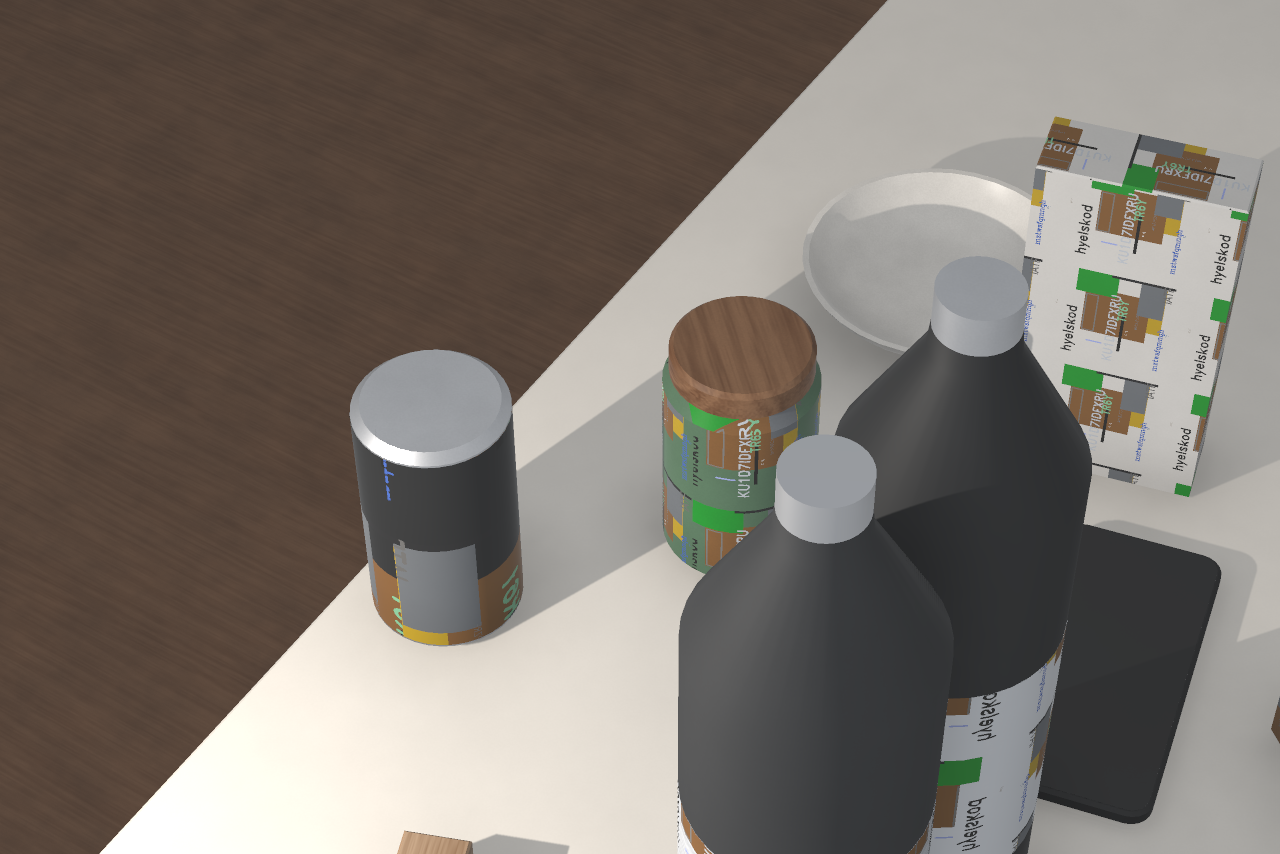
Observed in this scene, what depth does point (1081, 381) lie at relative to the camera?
1.174m

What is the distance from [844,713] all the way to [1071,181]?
35.6 cm

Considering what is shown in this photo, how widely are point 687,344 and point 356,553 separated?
4.313 ft

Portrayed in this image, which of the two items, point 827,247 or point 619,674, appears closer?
point 619,674

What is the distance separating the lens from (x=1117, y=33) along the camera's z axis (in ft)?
4.705

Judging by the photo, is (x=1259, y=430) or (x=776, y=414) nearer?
(x=776, y=414)

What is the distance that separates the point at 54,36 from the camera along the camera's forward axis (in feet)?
9.510

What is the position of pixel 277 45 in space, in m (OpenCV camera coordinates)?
(-0.393, -0.413, 2.885)

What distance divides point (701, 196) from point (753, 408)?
1.636 meters

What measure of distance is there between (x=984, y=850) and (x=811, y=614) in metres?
0.237

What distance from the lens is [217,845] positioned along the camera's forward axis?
1.077 m

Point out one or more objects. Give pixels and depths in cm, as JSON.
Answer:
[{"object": "bottle", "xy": [983, 536], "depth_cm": 87.3}]

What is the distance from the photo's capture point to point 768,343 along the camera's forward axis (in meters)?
1.106

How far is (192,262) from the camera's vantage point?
264.8 centimetres

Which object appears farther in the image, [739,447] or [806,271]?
[806,271]

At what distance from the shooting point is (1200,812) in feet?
3.558

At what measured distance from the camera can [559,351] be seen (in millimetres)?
2557

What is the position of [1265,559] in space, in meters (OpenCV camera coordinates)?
(0.277, 0.059, 1.177)
